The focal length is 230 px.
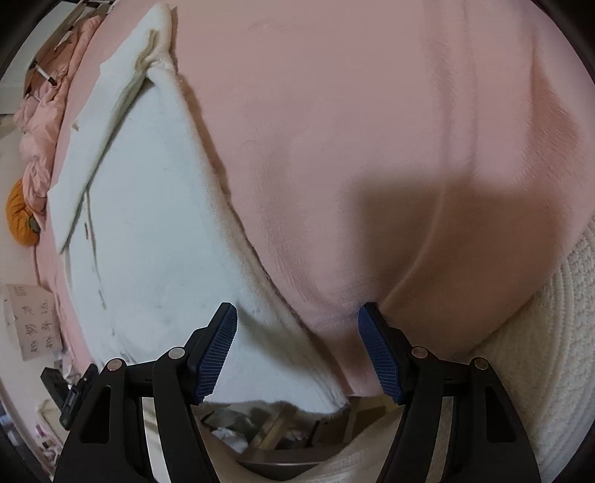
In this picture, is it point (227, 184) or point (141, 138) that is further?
point (141, 138)

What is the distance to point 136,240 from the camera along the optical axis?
0.517ft

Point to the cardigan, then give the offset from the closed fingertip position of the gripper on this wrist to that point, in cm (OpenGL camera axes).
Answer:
(148,230), offset (-11.4, 5.0, -2.0)

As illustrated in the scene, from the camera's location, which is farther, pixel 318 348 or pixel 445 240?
pixel 318 348

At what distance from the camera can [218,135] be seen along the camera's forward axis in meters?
0.116

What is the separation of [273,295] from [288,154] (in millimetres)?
69

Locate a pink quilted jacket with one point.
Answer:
[40,123]

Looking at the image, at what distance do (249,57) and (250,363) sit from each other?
19.1cm

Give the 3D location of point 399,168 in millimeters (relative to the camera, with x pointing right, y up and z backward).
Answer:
(43, 34, -84)

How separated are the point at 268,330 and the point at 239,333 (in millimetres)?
21

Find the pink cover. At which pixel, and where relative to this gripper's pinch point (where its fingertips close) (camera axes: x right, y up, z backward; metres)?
[372,148], offset (0.032, 0.079, 0.042)

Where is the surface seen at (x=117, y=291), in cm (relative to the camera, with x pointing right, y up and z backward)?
(-18.9, -4.5, -18.5)

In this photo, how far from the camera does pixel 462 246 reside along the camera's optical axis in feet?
0.262

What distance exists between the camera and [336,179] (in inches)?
3.74

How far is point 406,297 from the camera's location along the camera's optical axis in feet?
0.298

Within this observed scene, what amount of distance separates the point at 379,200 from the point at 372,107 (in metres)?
0.043

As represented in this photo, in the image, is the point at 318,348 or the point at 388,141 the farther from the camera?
the point at 318,348

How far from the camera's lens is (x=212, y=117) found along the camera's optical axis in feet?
0.383

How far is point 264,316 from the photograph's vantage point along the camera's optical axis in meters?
0.112

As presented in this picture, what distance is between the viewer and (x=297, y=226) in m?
0.104
